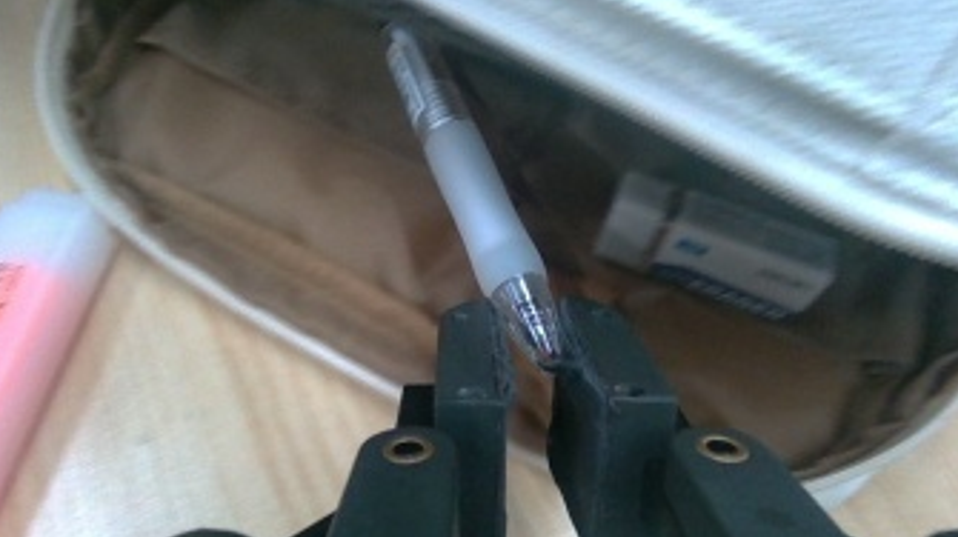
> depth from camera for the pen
4.4 inches
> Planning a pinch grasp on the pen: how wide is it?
0.4 inches
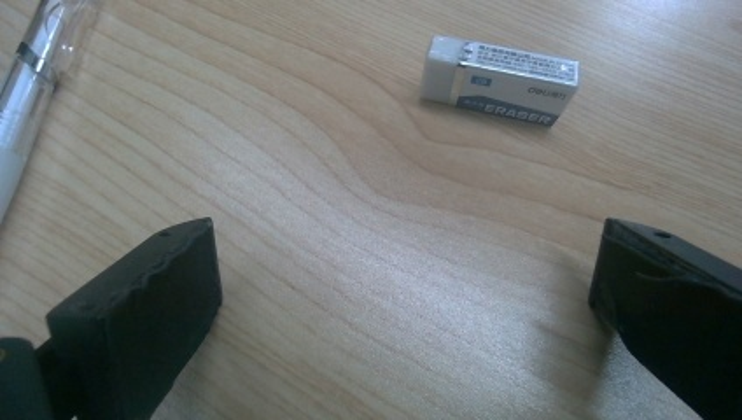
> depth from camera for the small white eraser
4.3 inches
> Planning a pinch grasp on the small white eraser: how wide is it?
0.8 inches
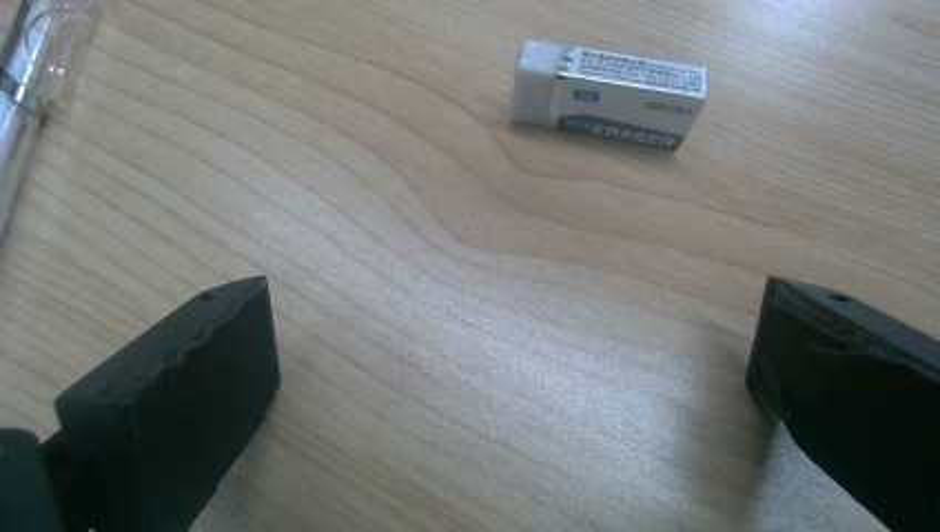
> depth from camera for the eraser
4.3 inches
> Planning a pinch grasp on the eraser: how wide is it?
0.8 inches
